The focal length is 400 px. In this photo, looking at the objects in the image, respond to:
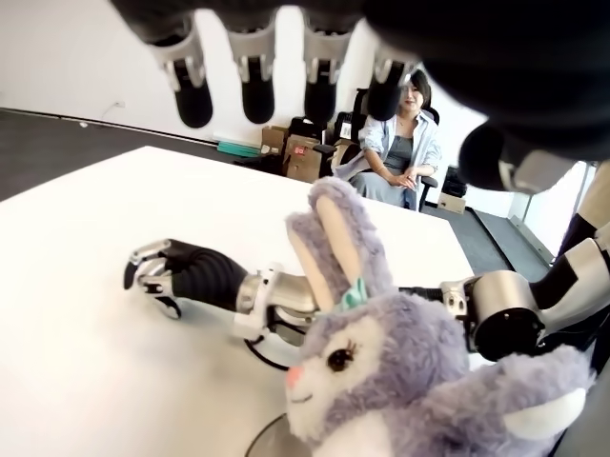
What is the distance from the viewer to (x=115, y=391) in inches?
10.94

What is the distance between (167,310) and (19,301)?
6.97 inches

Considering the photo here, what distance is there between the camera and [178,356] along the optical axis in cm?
34.0

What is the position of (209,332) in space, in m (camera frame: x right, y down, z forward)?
(-0.094, 0.103, 0.382)

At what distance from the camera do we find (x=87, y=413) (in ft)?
0.81

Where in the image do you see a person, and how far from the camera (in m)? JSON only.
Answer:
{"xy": [396, 158], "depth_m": 1.836}

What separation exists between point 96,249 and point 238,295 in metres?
0.26

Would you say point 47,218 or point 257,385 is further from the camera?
point 47,218

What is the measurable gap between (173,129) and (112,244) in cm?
349.9

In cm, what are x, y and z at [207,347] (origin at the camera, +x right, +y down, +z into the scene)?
(-9.1, 11.2, 36.2)

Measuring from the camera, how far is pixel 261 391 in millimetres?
323

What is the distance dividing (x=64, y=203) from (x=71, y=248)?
15.8 centimetres

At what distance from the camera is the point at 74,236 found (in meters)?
0.48

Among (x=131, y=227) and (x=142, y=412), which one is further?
(x=131, y=227)

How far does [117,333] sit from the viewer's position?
343 mm

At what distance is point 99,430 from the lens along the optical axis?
0.24 m

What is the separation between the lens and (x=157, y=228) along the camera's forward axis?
558 millimetres

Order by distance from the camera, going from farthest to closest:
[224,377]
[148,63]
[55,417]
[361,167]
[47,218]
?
[148,63], [361,167], [47,218], [224,377], [55,417]
